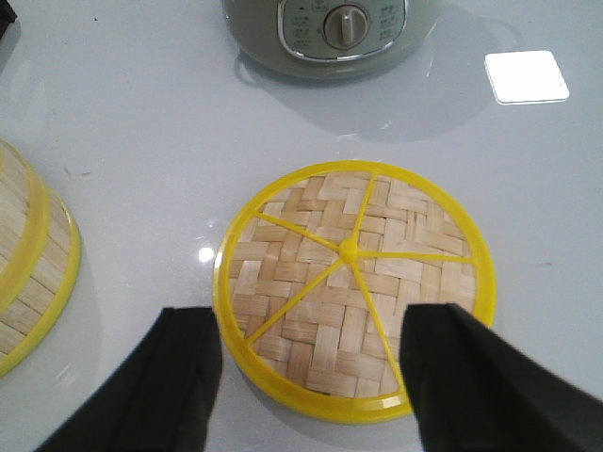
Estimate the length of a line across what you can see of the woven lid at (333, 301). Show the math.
Physical span ≈ 22.0 cm
Edges: (258, 385), (437, 187)
Span in pixels = √((437 - 258)² + (385 - 187)²) = 267 px
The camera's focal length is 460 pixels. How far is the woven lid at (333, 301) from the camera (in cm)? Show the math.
Distance from the camera = focal length × physical span / span in pixels = 460 × 22.0 / 267 = 37.9 cm
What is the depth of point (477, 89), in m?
0.494
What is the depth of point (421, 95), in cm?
49.5
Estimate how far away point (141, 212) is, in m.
0.436
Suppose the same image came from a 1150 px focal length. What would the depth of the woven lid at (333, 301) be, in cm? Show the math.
Distance from the camera = focal length × physical span / span in pixels = 1150 × 22.0 / 267 = 94.8 cm
